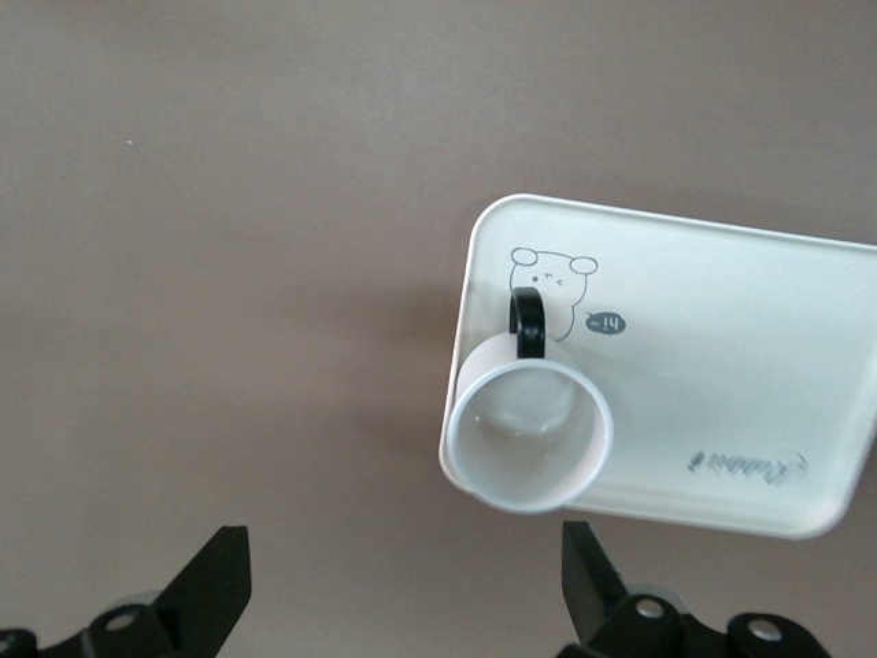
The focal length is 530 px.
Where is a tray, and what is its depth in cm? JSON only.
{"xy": [713, 357], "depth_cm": 38.0}
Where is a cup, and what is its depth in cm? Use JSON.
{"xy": [530, 440], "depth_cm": 38.5}
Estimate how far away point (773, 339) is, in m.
0.375
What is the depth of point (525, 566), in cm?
43.0
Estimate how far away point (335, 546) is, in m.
0.429
